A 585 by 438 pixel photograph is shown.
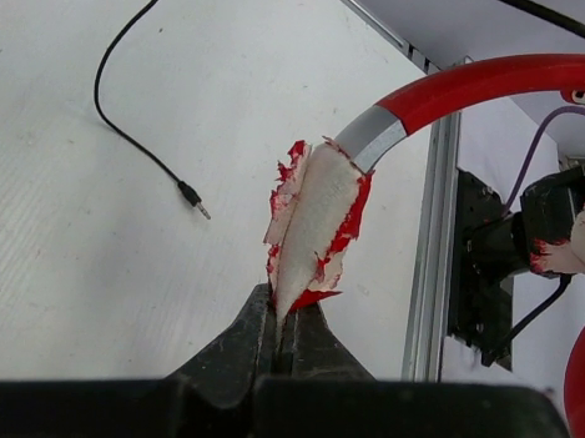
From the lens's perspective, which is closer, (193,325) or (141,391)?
(141,391)

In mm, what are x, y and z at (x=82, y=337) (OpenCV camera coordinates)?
(-122, 69, 283)

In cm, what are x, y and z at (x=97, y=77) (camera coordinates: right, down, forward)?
(-13.4, -9.7, 34.4)

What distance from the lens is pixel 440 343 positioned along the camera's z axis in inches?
17.79

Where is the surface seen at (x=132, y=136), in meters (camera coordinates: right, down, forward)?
(-0.111, -0.057, 0.346)

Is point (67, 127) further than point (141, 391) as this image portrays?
Yes

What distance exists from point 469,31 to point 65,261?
0.563m

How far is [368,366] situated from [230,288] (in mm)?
139

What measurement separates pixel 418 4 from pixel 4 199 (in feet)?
1.704

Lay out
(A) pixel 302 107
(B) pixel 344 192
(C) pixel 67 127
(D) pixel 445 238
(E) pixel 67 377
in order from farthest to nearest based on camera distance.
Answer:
(D) pixel 445 238 → (A) pixel 302 107 → (C) pixel 67 127 → (E) pixel 67 377 → (B) pixel 344 192

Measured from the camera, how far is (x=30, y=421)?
33mm

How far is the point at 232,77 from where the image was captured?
417 millimetres

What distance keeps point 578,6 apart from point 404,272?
39.9 centimetres

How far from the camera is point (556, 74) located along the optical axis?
118 millimetres

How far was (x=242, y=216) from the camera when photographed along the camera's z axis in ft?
1.234

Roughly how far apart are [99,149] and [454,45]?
50.5cm

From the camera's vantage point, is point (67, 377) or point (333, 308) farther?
point (333, 308)

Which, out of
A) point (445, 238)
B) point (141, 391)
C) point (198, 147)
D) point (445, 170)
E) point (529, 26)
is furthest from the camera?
point (529, 26)

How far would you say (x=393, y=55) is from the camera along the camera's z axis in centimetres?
57.1

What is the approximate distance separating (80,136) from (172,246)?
9.2 centimetres

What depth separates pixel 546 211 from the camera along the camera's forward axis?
16.59 inches

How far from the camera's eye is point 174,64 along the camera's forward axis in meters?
0.386

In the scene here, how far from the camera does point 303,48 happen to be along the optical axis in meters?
0.482
